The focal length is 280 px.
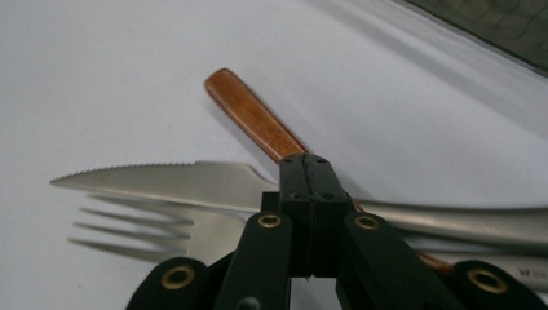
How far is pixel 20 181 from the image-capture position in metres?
0.137

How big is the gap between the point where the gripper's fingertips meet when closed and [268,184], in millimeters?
16

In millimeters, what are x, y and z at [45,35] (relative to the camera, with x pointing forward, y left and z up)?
(180, 147, 77)

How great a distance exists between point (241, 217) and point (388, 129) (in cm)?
7.7

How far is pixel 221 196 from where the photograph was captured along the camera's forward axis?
12.1 centimetres

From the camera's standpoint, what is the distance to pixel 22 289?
4.54 inches

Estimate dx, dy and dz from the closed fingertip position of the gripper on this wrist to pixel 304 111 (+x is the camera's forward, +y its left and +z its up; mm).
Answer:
(22, -6, 27)

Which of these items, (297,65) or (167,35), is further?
(167,35)

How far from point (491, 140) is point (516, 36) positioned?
2.17 inches

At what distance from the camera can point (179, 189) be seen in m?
0.125

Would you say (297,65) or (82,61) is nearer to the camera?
(297,65)

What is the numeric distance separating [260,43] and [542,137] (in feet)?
0.454

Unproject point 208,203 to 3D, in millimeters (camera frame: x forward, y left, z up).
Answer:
(120, 28, -21)

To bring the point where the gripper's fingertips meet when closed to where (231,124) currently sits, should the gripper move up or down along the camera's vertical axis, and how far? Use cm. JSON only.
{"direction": "up", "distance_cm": 2.1}

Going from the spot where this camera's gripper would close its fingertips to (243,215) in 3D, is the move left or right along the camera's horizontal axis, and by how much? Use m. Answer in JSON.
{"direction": "left", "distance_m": 0.019}

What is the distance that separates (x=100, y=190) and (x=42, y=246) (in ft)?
0.106

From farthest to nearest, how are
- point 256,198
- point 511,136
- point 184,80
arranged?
point 184,80, point 511,136, point 256,198

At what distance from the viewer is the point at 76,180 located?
0.438 ft

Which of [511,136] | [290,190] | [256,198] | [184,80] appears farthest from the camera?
[184,80]

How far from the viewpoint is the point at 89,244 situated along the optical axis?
0.120 metres

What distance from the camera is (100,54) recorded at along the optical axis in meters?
0.167

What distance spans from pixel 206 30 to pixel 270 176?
0.108 meters

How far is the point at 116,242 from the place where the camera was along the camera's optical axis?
0.390 ft

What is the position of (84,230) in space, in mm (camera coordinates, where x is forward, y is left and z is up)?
(123, 83, -33)

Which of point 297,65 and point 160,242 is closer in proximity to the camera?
point 160,242

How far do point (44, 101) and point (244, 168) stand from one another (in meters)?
0.128

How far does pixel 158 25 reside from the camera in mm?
172
